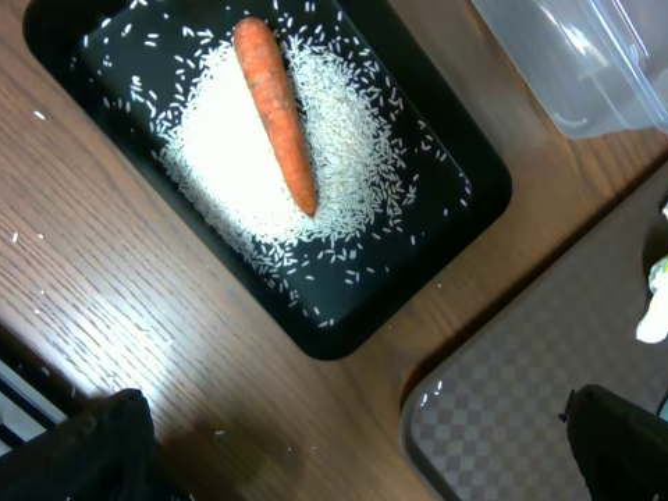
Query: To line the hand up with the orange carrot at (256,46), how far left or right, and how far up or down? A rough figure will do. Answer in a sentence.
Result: Jog 6 cm to the left and 6 cm up.
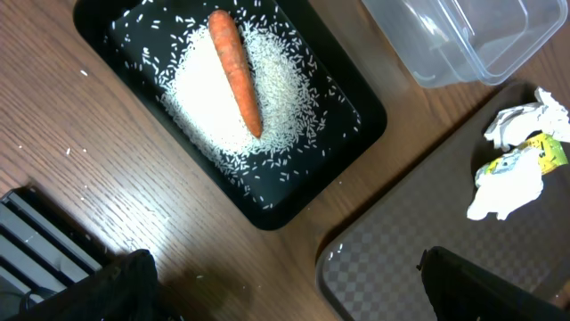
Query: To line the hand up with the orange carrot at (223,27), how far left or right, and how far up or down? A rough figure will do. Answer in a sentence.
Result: Jog 6 cm to the left and 7 cm up.
